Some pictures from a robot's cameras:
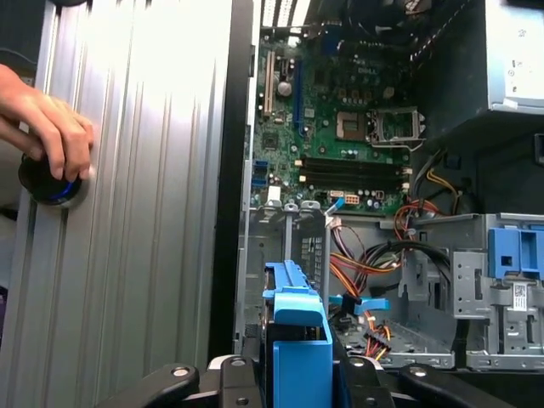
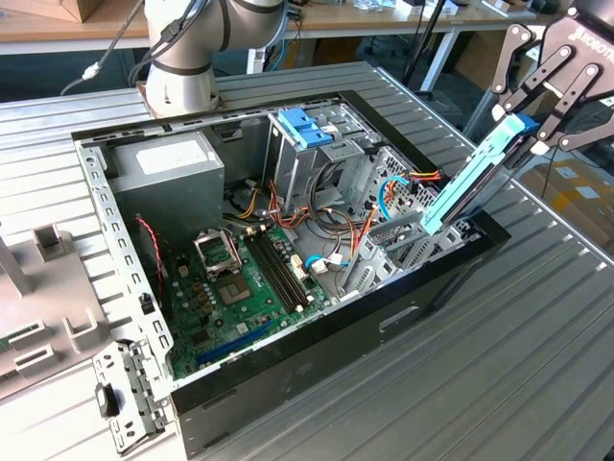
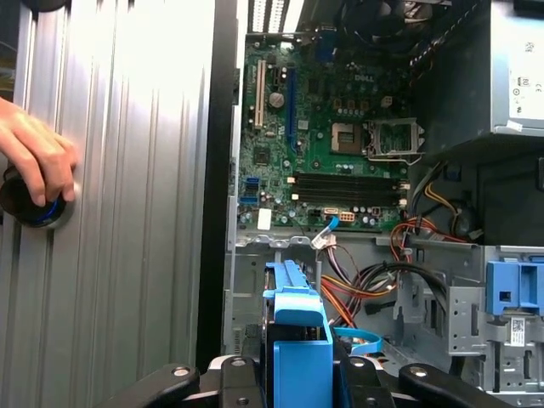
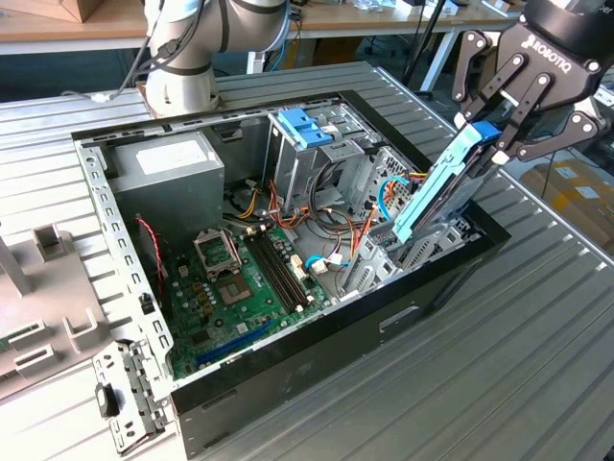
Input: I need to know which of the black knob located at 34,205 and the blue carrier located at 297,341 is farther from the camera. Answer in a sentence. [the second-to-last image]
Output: From the camera's viewpoint, the farther of the black knob located at 34,205 and the blue carrier located at 297,341 is the black knob.
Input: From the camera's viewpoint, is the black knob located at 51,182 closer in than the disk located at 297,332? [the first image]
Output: No.
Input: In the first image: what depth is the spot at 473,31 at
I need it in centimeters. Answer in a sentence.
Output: In camera coordinates, the spot at 473,31 has a depth of 35.9 centimetres.
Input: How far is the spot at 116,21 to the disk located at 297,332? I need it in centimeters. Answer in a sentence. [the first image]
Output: Measured point to point, the spot at 116,21 and the disk located at 297,332 are 51.6 centimetres apart.
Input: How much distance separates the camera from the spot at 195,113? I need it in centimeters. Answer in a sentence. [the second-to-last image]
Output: The camera is separated from the spot at 195,113 by 44.6 centimetres.
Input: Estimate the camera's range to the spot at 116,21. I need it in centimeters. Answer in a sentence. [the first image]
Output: The camera sees the spot at 116,21 at a depth of 46.7 centimetres.
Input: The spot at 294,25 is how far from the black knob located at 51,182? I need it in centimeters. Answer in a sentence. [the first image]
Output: The vector from the black knob located at 51,182 to the spot at 294,25 has a length of 36.8 centimetres.
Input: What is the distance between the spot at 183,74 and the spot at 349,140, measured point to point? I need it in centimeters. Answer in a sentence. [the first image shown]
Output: The actual distance between the spot at 183,74 and the spot at 349,140 is close to 25.0 centimetres.
